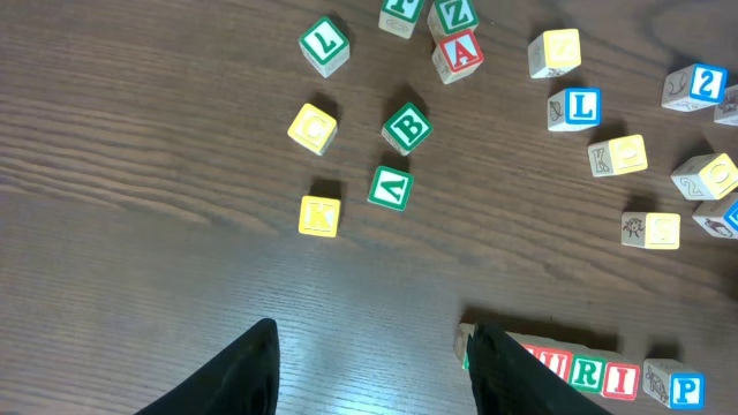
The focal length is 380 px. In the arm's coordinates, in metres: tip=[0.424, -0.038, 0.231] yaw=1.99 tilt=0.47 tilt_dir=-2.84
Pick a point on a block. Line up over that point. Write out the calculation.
Block: pixel (695, 84)
Going straight down, the gripper lands at: (353, 249)
Offset right in the picture ≈ 0.285 m
Offset up in the picture ≈ 0.143 m
Picture right, in the arm's axes = (cos(yaw), sin(yaw)) = (cos(1.99), sin(1.99)) = (-0.407, 0.913)
Picture up, in the arm's axes = (-sin(yaw), cos(yaw)) = (-0.913, -0.407)
Move = offset right · picture right + offset up · picture up = 0.285 · (-0.407, 0.913) + 0.143 · (-0.913, -0.407) = (-0.247, 0.202) m
New position = tip + move = (0.424, -0.038) + (-0.247, 0.202) = (0.177, 0.164) m
Distance to move = √((-0.247)² + 0.202²) = 0.319 m
Lined up to begin with (within 0.02 m)? 0.319 ≥ 0.02, so no
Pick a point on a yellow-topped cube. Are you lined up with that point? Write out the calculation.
Yellow-topped cube: pixel (314, 128)
Going straight down, the gripper lands at: (353, 249)
Offset right in the picture ≈ -0.033 m
Offset up in the picture ≈ 0.099 m
Picture right, in the arm's axes = (cos(yaw), sin(yaw)) = (cos(1.99), sin(1.99)) = (-0.407, 0.913)
Picture up, in the arm's axes = (-sin(yaw), cos(yaw)) = (-0.913, -0.407)
Move = offset right · picture right + offset up · picture up = -0.033 · (-0.407, 0.913) + 0.099 · (-0.913, -0.407) = (-0.077, -0.070) m
New position = tip + move = (0.424, -0.038) + (-0.077, -0.070) = (0.347, -0.108) m
Distance to move = √((-0.077)² + (-0.070)²) = 0.104 m
Lined up (within 0.02 m)? 0.104 ≥ 0.02, so no
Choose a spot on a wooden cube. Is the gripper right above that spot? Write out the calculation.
Wooden cube: pixel (555, 51)
Going straight down, the gripper lands at: (353, 249)
Offset right in the picture ≈ 0.163 m
Offset up in the picture ≈ 0.167 m
Picture right, in the arm's axes = (cos(yaw), sin(yaw)) = (cos(1.99), sin(1.99)) = (-0.407, 0.913)
Picture up, in the arm's axes = (-sin(yaw), cos(yaw)) = (-0.913, -0.407)
Move = offset right · picture right + offset up · picture up = 0.163 · (-0.407, 0.913) + 0.167 · (-0.913, -0.407) = (-0.219, 0.081) m
New position = tip + move = (0.424, -0.038) + (-0.219, 0.081) = (0.205, 0.043) m
Distance to move = √((-0.219)² + 0.081²) = 0.233 m
Lined up (within 0.02 m)? 0.233 ≥ 0.02, so no
